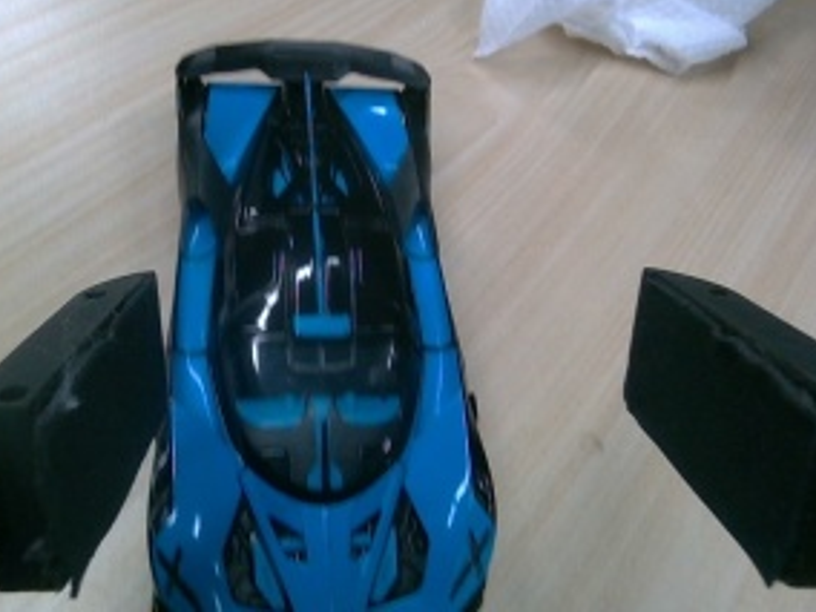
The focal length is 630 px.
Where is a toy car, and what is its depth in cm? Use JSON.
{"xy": [326, 512], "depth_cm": 11.7}
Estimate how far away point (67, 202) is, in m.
0.17
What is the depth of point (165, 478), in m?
0.12
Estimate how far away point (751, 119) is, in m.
0.23
